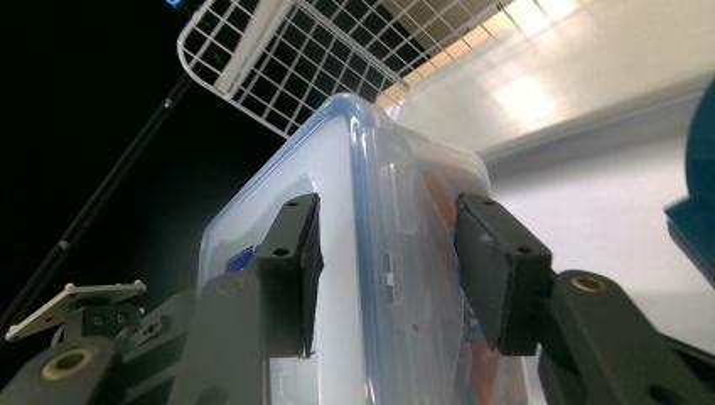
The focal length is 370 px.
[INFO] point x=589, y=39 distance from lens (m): 0.248
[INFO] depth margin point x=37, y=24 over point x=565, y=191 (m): 0.898
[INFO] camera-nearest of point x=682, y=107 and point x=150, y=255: point x=682, y=107
